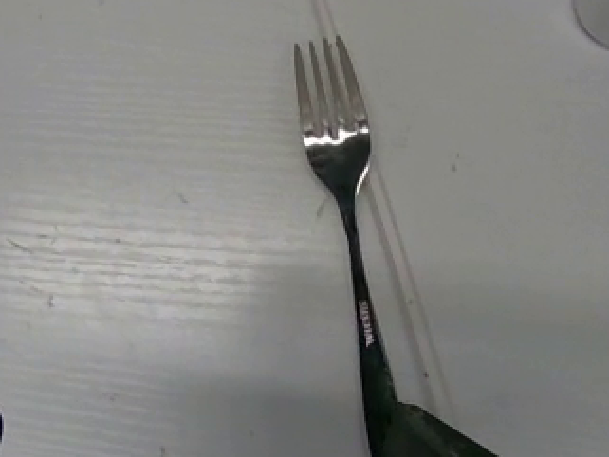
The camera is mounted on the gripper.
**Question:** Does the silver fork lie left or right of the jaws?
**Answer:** Right

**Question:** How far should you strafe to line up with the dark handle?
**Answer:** Right by 6.4 cm

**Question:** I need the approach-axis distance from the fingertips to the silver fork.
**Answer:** ~14.8 cm

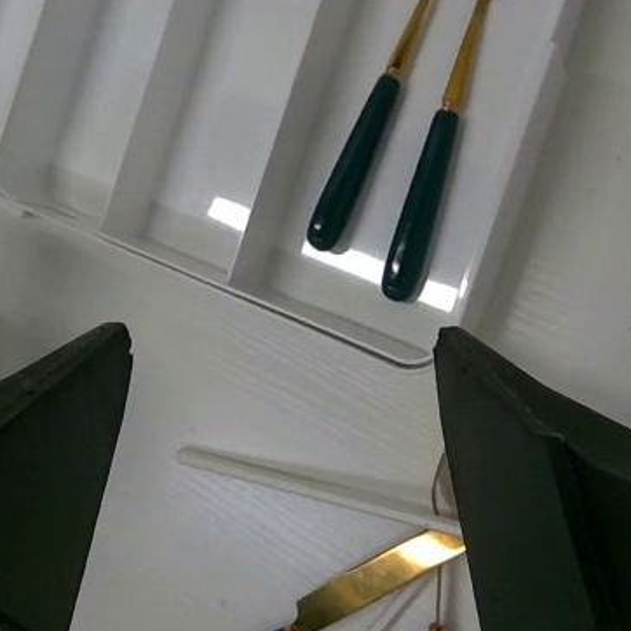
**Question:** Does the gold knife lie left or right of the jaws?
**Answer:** Right

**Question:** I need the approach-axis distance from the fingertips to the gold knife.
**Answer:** ~0.8 cm

